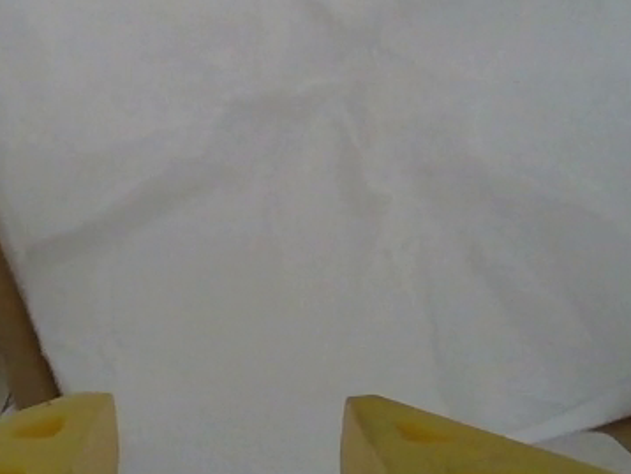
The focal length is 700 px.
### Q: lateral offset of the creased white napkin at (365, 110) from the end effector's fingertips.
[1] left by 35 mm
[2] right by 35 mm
[2] right by 35 mm

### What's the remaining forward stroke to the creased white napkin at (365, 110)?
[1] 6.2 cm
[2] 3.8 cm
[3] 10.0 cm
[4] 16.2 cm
[3] 10.0 cm

